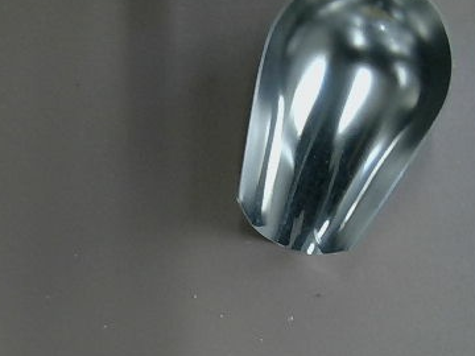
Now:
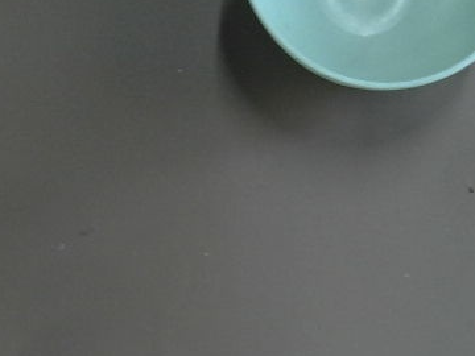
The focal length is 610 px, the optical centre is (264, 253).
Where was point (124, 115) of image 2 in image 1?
out of view
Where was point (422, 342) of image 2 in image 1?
out of view
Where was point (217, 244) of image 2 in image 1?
out of view
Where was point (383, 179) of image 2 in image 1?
out of view
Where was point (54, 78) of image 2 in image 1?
out of view
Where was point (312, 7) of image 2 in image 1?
out of view
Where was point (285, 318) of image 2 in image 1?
out of view
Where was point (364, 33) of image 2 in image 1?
out of view
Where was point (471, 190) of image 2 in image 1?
out of view
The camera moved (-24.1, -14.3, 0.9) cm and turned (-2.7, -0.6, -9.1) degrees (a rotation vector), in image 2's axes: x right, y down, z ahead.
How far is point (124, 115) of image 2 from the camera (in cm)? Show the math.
In image 1: out of view, so can't triangulate
Depth by eye ≈ 33.0 cm
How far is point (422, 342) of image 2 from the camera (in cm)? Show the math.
In image 1: out of view, so can't triangulate
Depth by eye ≈ 33.6 cm
